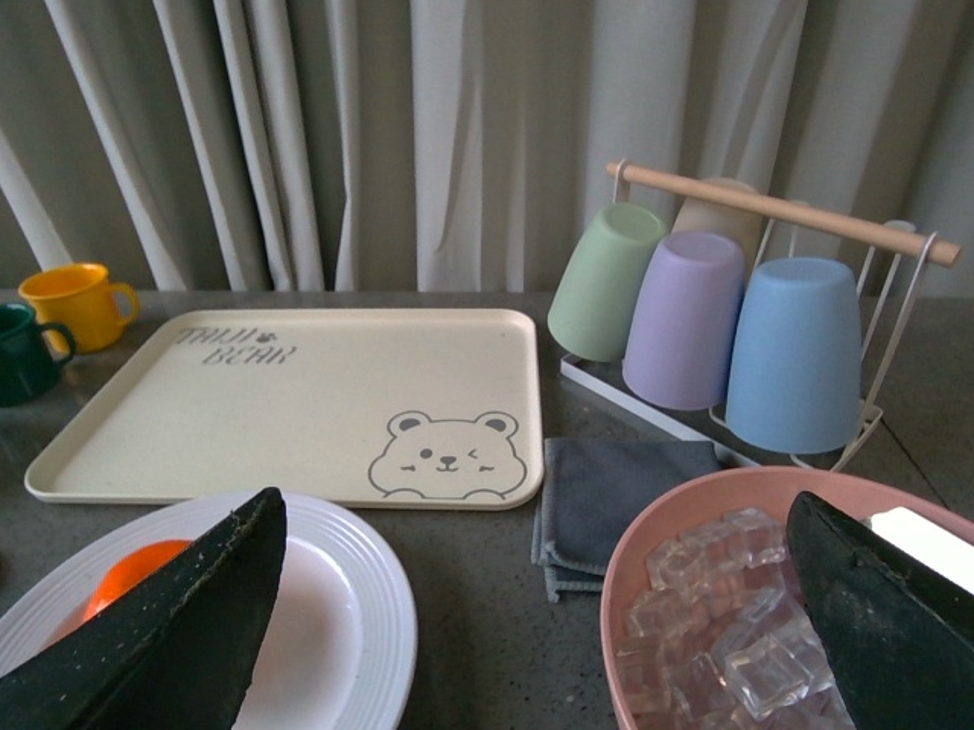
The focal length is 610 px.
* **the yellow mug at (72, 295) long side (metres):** 0.097
